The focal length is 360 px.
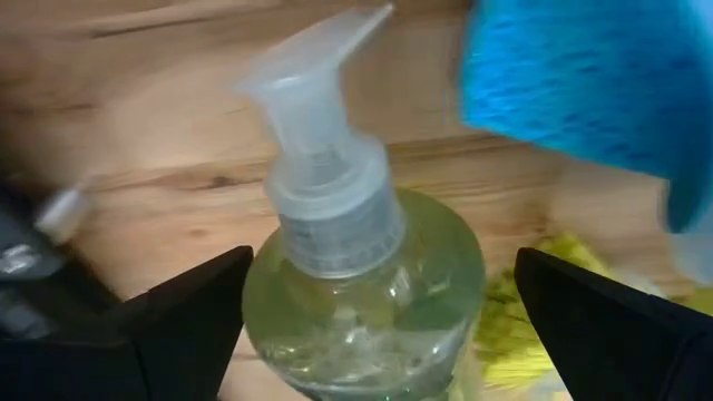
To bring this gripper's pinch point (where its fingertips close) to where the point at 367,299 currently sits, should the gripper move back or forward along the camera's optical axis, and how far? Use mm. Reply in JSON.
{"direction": "back", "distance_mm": 34}

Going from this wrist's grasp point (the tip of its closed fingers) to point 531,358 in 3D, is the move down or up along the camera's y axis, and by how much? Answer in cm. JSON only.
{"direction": "down", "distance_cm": 3.7}

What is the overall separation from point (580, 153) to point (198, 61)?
0.306ft

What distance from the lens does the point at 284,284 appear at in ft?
0.270

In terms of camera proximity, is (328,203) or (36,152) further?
(36,152)

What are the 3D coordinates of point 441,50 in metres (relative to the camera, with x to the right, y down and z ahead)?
(0.020, -0.037, 0.086)

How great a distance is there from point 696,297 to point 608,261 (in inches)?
1.97

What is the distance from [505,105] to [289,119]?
0.045 metres

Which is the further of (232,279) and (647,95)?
(232,279)

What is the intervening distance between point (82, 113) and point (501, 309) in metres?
0.152

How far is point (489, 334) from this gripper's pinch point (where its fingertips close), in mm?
57

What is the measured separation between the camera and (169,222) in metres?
0.128

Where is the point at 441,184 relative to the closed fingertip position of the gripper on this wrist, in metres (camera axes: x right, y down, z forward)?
(0.016, -0.025, 0.004)

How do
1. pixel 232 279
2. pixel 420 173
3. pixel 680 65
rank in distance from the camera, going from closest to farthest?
pixel 680 65 < pixel 232 279 < pixel 420 173

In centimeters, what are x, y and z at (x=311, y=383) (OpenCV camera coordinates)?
(-1.0, 3.8, 7.6)

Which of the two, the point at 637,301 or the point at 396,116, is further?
the point at 396,116

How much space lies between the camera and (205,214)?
0.125 metres

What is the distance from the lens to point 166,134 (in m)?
0.104

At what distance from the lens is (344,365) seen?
7.4 cm

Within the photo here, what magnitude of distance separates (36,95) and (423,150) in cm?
10.8

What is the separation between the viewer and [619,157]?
0.078 metres

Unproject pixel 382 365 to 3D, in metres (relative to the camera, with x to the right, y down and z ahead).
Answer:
(0.005, 0.033, 0.073)

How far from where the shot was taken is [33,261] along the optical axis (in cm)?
10.7

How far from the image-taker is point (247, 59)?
89 mm

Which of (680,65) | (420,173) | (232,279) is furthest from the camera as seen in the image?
(420,173)

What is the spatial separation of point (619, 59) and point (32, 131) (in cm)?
14.9

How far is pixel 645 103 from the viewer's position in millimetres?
69
